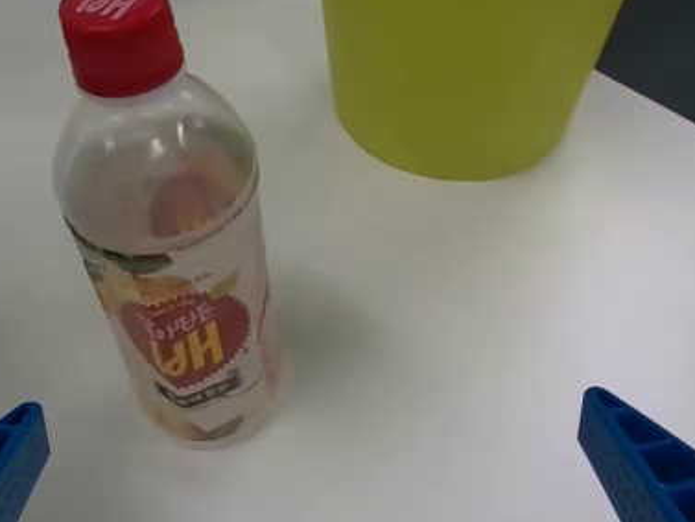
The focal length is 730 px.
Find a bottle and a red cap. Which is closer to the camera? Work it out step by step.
Bottle: at (163, 198), depth ≈ 21.8 cm
Red cap: at (120, 35), depth ≈ 18.9 cm
Depths: 18.9 < 21.8
Closer: red cap
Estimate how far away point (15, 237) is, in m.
0.419
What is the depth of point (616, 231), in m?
0.415
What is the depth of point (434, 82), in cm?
39.1
